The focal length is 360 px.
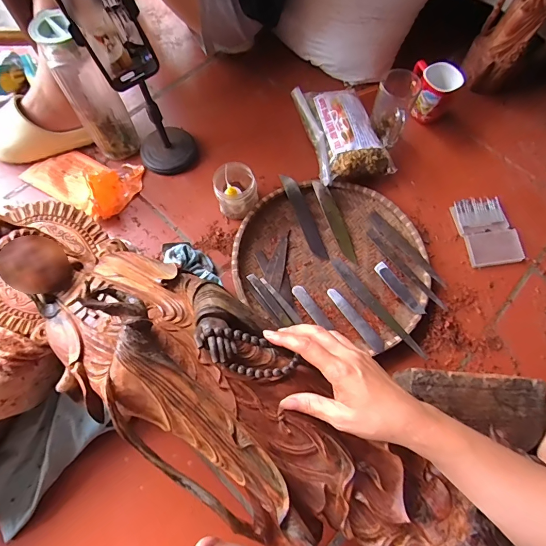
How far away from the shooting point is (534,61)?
2.714 feet

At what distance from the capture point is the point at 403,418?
1.029 ft

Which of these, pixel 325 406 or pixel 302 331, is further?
pixel 302 331

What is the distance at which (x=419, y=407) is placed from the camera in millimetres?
323

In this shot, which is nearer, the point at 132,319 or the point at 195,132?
the point at 132,319

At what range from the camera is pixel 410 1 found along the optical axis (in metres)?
0.731

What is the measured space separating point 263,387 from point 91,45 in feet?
1.688

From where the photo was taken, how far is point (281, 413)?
35.8 centimetres

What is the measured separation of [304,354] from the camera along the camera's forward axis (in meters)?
0.345

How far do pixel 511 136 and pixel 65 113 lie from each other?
0.901 m

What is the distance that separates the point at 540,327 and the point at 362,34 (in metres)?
0.659

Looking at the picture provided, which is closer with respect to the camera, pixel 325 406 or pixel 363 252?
pixel 325 406

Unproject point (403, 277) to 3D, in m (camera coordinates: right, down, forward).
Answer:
(0.231, 0.008, 0.631)

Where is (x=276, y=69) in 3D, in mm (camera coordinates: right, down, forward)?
(8, -466, 819)

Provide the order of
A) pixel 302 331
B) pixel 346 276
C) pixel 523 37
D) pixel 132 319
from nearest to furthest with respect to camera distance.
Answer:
1. pixel 132 319
2. pixel 302 331
3. pixel 346 276
4. pixel 523 37

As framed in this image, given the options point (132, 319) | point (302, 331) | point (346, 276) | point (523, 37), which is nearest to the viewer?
point (132, 319)

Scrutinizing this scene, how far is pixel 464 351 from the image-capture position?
0.596 m

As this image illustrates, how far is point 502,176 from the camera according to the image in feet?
2.427

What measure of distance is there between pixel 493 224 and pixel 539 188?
13.8 centimetres

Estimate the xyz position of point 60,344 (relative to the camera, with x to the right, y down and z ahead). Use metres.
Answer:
(-0.232, 0.078, 0.391)

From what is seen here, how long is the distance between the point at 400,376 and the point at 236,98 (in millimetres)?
677

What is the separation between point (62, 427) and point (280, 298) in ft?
1.189

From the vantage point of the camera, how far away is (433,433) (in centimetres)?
30.9
